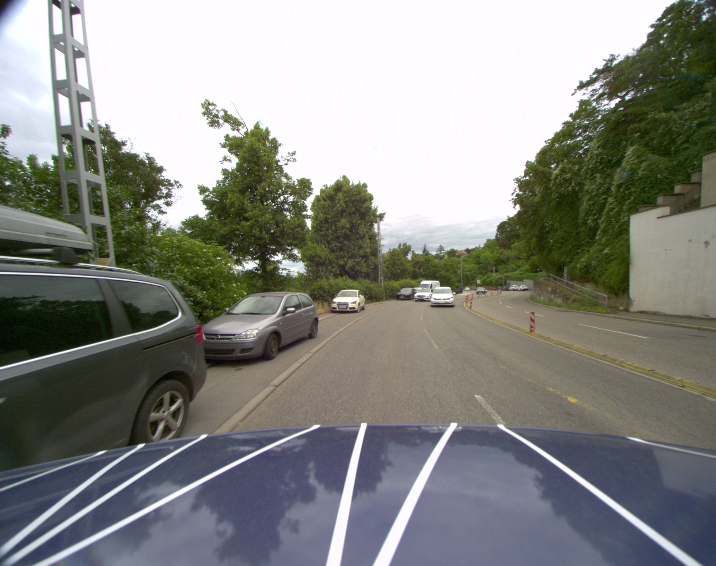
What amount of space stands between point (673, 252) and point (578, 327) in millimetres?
6215

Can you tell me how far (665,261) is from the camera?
473 inches

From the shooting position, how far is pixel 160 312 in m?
2.74

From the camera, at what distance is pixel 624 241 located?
46.3 ft

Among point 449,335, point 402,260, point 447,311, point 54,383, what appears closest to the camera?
point 54,383

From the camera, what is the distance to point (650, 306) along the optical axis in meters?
12.7

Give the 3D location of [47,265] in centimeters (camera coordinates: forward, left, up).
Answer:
(218, 246, 14)

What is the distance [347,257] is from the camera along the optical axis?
94.1 ft

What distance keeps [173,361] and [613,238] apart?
24.3 meters

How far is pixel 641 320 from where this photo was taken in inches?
446

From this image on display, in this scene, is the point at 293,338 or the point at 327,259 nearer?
the point at 293,338

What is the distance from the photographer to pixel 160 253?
809 cm

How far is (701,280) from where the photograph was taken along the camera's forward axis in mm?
10412

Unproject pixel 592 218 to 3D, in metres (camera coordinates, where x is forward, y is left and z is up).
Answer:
(19.97, -17.88, 4.89)

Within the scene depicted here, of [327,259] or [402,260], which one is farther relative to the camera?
[402,260]

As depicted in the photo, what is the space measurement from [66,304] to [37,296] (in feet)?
0.49

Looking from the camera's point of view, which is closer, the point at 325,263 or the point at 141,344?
the point at 141,344

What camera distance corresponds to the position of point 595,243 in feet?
66.7

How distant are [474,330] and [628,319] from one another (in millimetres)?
8427

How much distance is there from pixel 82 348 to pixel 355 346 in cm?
608

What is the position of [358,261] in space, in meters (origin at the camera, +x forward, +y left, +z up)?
(28.35, -0.09, 2.28)

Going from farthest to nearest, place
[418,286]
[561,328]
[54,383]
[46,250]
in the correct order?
[418,286]
[561,328]
[46,250]
[54,383]

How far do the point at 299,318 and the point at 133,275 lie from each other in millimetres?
3453
